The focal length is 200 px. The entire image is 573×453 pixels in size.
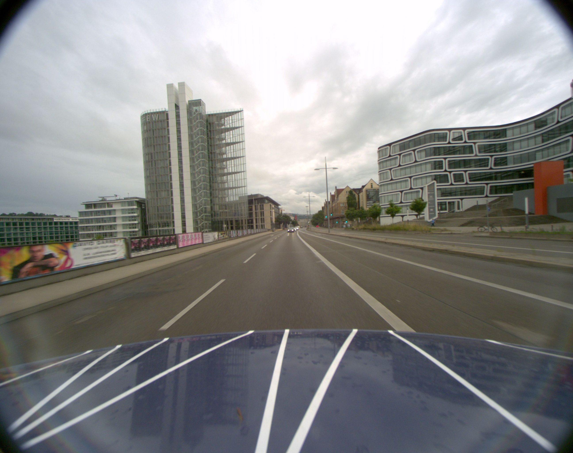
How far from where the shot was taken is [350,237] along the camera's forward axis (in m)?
23.7

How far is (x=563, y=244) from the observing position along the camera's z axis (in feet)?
41.2

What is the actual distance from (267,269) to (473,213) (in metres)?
48.2

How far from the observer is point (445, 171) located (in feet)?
169

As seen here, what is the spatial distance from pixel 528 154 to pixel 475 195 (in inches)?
554

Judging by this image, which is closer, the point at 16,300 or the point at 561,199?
the point at 16,300

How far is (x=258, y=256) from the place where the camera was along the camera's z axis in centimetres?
1190

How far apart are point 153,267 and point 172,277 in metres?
2.00

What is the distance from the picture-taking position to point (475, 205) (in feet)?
166

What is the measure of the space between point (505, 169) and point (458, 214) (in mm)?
24755

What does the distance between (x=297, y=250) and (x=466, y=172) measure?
61.4 meters

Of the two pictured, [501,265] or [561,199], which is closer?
[501,265]

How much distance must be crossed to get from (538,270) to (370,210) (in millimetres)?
43982

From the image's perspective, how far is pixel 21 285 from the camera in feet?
16.8

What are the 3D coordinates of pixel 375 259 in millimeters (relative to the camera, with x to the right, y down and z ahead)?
(4044, 1406, 9312)

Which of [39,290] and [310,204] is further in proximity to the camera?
[310,204]

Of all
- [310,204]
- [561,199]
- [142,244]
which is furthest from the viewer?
[310,204]

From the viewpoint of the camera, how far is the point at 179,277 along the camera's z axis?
23.7 ft

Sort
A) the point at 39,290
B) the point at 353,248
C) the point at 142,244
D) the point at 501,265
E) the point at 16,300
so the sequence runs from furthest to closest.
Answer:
the point at 353,248, the point at 142,244, the point at 501,265, the point at 39,290, the point at 16,300

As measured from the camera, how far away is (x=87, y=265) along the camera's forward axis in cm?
680

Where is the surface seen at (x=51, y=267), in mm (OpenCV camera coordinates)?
(-6784, 1102, 5781)

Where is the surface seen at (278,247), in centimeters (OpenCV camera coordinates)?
(-76, 149, 1630)

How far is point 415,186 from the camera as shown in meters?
54.7
